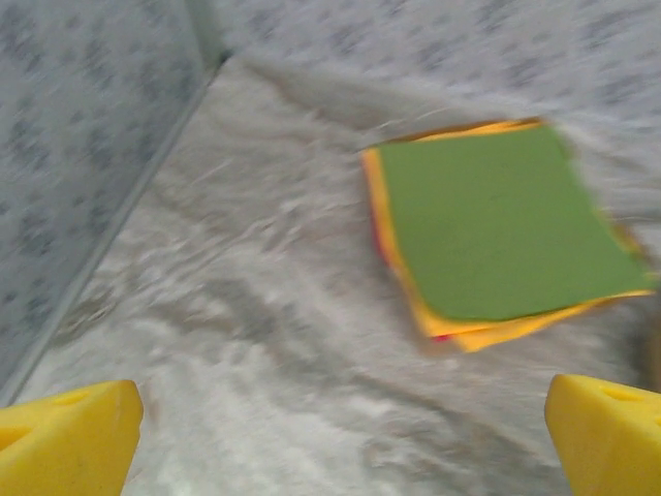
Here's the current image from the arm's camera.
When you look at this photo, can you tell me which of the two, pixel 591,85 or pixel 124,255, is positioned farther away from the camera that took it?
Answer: Pixel 591,85.
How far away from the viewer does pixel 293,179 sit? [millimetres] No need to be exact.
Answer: 464 mm.
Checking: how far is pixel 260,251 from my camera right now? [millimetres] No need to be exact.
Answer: 418 mm.
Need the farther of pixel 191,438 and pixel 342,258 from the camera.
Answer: Pixel 342,258.
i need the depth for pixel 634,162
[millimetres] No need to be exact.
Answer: 478 mm.
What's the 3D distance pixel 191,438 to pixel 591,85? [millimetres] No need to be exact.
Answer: 586 mm.
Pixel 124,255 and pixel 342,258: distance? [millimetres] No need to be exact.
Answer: 225 mm.
